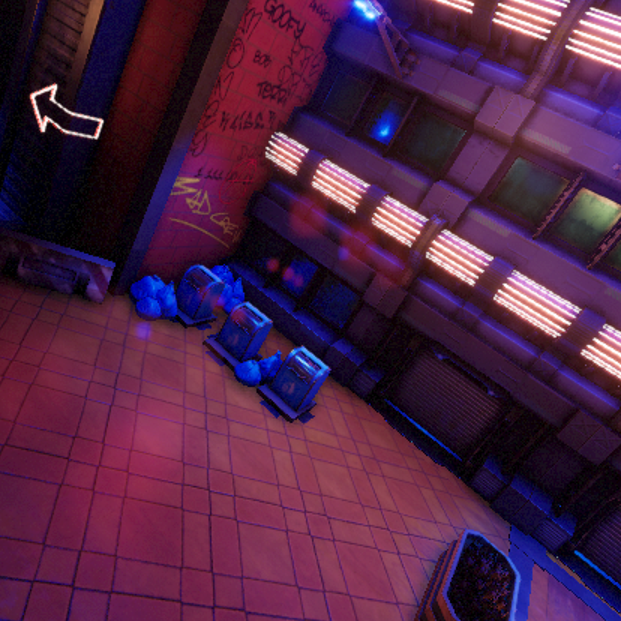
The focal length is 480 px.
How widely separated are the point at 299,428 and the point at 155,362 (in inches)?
131

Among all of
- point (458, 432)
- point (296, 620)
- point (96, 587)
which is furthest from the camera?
point (458, 432)

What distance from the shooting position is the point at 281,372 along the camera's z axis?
1055 centimetres

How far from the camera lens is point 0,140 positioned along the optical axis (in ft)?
35.4

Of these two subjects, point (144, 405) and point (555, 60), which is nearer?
point (144, 405)

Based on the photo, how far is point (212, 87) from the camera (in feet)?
30.6

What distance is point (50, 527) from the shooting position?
5834 mm

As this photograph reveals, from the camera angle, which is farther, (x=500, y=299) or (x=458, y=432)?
(x=458, y=432)

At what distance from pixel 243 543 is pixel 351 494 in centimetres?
282

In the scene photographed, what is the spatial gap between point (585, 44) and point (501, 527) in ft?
32.1

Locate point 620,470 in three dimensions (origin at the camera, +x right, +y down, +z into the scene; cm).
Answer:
(604, 313, 1046)

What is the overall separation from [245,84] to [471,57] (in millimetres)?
4967

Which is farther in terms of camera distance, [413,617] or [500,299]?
[500,299]

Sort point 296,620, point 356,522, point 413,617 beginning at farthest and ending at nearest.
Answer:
point 356,522 → point 413,617 → point 296,620

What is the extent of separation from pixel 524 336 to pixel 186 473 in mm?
7845

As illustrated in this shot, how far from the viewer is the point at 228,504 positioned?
7.64 m

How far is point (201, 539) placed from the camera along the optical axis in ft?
22.6

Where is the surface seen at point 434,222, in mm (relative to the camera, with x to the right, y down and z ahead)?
(2626, -1943, 10753)

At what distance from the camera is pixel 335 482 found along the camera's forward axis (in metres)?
9.46

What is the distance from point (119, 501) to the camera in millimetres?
6638

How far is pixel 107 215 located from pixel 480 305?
892 centimetres

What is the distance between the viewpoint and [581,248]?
35.4ft

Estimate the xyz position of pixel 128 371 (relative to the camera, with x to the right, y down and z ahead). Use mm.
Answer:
(-3531, 1154, 8938)
